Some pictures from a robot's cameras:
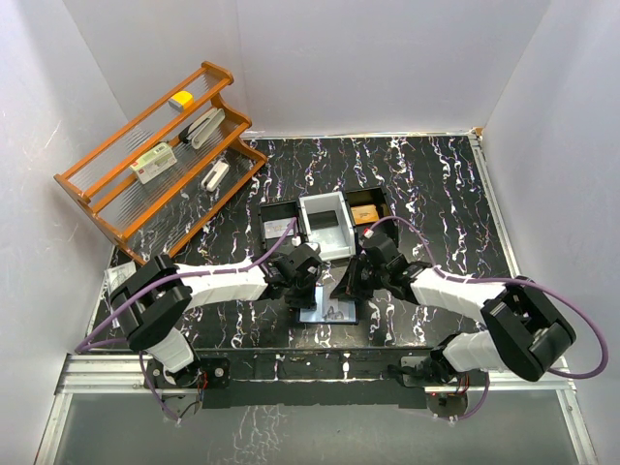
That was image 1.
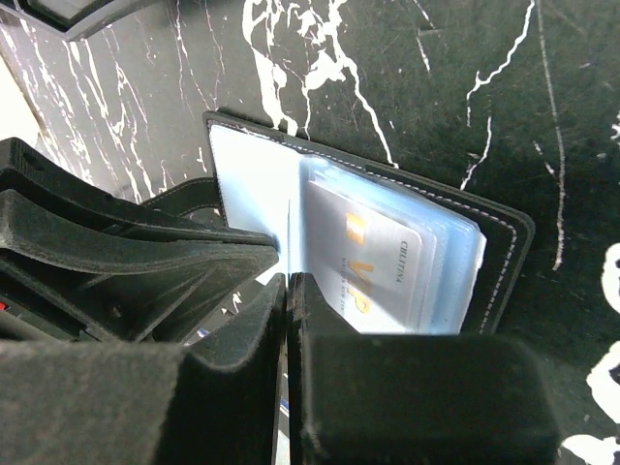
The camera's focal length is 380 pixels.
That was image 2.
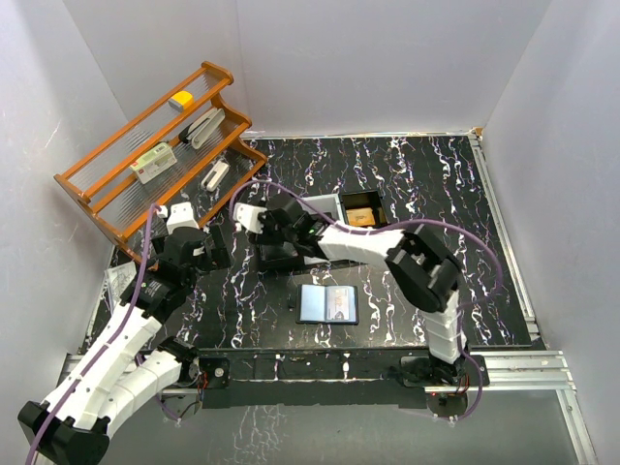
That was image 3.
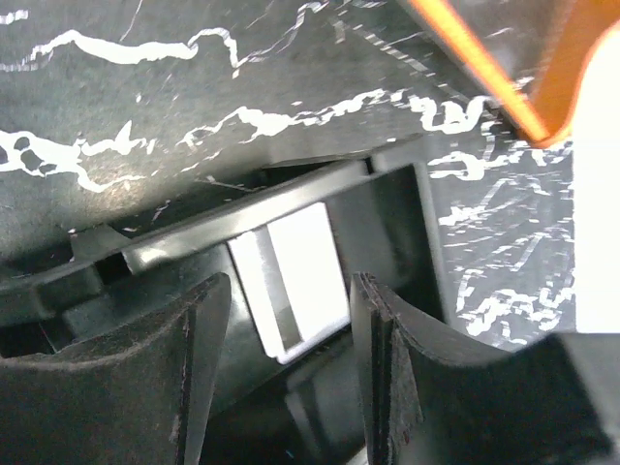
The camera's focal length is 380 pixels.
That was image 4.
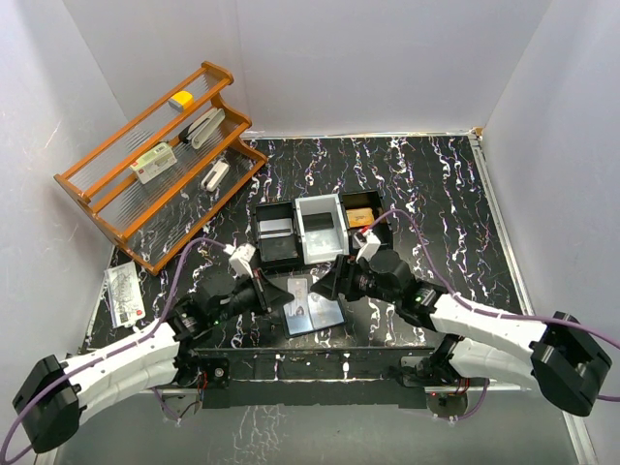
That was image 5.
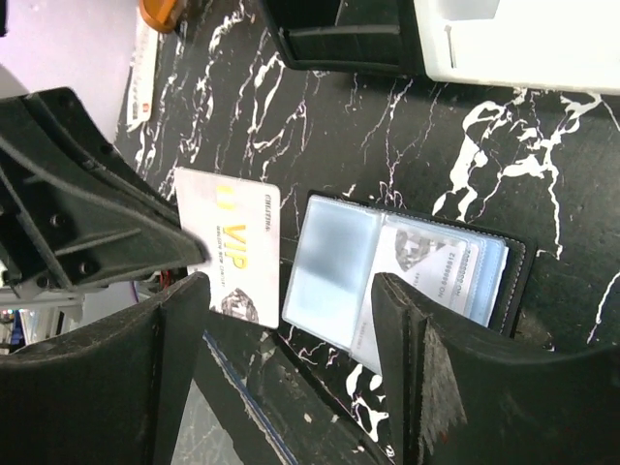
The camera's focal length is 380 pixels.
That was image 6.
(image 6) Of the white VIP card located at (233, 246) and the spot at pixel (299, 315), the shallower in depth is the white VIP card located at (233, 246).
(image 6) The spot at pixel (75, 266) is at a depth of 20.4 centimeters.
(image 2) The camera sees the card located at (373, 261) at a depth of 14.1 centimeters.
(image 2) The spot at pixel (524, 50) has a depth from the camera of 9.1 centimeters.
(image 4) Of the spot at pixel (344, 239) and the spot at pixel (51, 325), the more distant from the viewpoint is the spot at pixel (344, 239).
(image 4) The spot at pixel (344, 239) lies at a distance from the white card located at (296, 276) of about 3.7 centimeters.
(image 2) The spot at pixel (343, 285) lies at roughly 16.1 centimeters from the camera.
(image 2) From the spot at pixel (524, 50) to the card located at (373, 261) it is 7.9 centimeters.
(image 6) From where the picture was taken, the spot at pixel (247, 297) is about 20.3 centimeters away.
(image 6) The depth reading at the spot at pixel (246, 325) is 35.2 centimeters.
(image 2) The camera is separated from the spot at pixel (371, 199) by 13.1 centimeters.
